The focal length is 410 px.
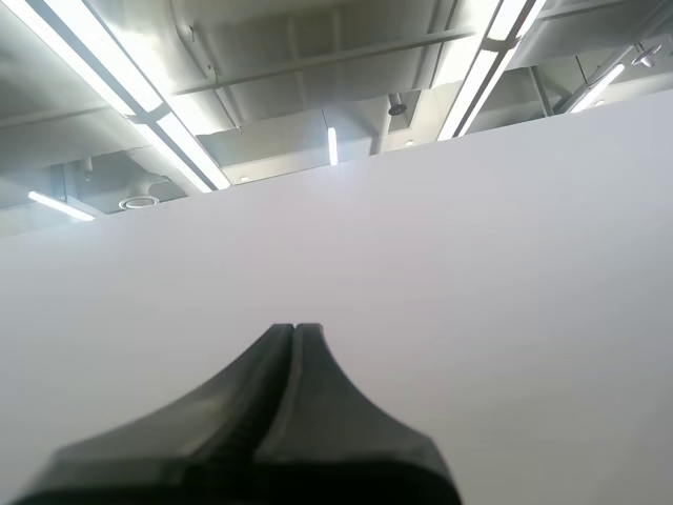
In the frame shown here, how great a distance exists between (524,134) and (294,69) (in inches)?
83.34

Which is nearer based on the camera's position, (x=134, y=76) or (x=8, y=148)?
(x=134, y=76)

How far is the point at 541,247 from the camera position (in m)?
0.536

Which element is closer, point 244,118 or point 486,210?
point 486,210

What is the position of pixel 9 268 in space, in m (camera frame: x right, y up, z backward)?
(-0.464, -0.024, -0.563)

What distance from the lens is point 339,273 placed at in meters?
0.537

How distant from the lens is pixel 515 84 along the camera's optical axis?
383.8cm

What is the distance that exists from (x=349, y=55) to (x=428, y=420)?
2268 millimetres

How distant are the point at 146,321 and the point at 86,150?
2.963m

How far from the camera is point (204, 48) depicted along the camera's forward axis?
2116mm

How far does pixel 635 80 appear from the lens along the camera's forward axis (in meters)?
3.389

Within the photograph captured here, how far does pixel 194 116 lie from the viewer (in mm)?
2680

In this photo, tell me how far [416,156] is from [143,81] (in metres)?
2.015

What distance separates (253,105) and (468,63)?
1.442 meters

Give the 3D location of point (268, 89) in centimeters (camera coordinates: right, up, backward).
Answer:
(-47.1, 101.1, -255.4)

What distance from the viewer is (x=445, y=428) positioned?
50.2cm

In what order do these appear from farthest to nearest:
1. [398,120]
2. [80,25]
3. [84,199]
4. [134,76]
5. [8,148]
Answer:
[398,120]
[84,199]
[8,148]
[134,76]
[80,25]

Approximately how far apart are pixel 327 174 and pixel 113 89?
75.37 inches

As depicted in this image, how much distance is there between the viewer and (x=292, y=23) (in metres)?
2.025

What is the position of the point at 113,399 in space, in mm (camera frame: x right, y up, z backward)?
(-295, -189, -518)

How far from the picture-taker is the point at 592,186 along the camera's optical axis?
549mm

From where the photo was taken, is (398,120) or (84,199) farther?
(398,120)

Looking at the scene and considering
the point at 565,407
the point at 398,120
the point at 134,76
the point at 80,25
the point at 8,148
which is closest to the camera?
the point at 565,407
